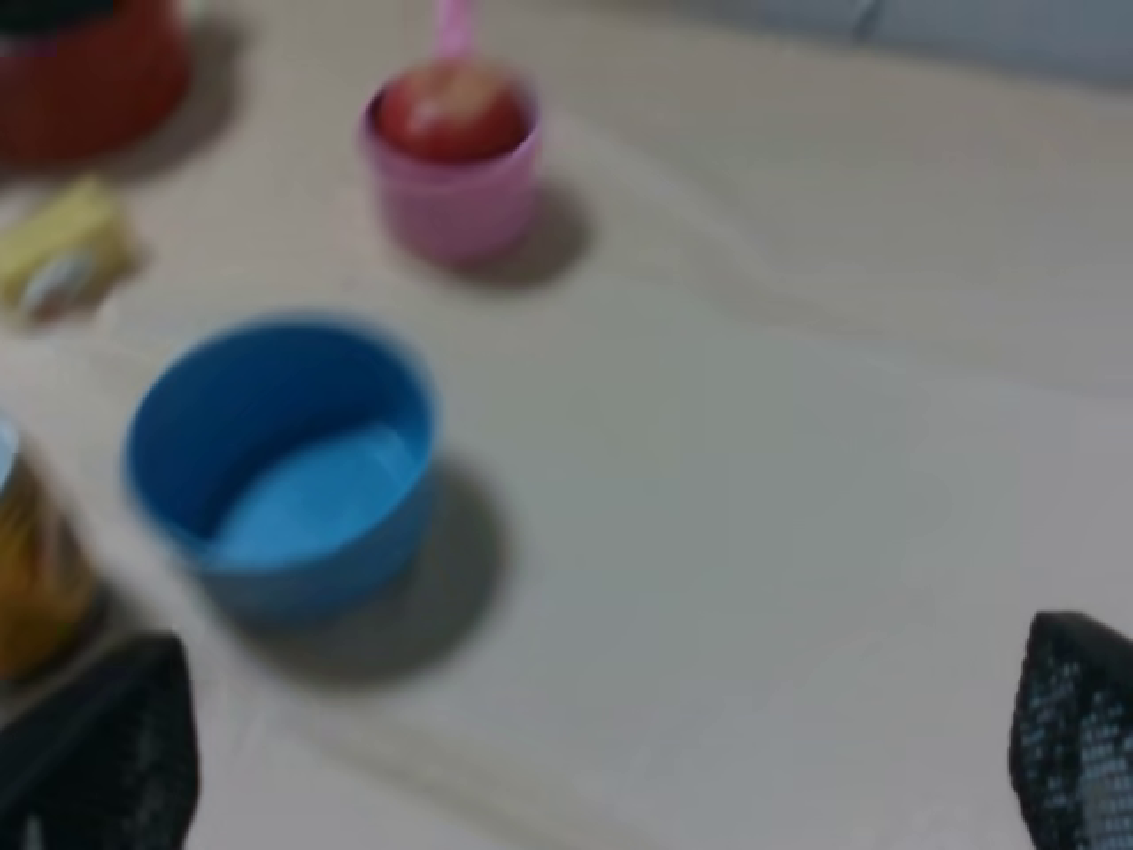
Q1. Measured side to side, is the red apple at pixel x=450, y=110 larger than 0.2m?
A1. nope

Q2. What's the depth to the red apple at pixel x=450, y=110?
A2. 19.2in.

